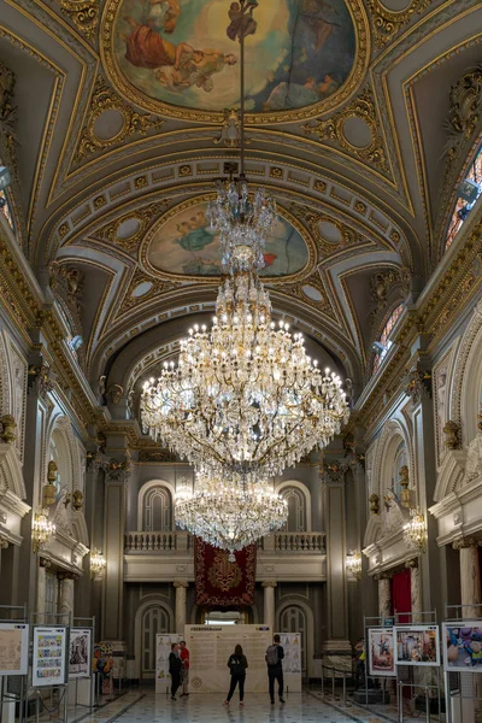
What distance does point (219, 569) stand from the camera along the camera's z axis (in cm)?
2458

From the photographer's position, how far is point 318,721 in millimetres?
14781

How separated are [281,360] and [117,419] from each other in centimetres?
1228

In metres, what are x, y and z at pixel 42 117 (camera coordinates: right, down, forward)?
(-3.22, -3.97, 14.91)

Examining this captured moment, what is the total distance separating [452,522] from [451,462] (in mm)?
1014

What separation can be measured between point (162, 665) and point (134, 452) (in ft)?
23.7

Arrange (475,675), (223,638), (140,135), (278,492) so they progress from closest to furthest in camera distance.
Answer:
(475,675) → (140,135) → (223,638) → (278,492)

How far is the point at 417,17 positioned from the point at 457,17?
58cm

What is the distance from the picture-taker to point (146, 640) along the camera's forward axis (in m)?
25.4

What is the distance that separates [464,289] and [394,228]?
3174mm

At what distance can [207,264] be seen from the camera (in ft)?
72.7

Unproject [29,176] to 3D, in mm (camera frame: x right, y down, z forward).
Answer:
(-3689, -3226, 16000)

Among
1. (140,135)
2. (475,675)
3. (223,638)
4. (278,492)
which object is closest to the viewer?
(475,675)

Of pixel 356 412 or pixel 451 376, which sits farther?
pixel 356 412

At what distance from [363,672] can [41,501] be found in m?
8.42

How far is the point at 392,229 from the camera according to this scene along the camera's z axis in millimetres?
17797

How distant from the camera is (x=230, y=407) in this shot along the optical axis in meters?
14.3

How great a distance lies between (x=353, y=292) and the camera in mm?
22172

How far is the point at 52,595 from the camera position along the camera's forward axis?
65.8ft

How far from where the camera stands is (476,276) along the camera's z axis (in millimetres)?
14062

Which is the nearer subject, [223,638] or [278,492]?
[223,638]

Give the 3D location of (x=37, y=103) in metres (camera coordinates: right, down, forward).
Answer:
(-3.24, -4.13, 14.65)

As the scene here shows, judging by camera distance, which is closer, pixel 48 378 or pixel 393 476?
pixel 48 378
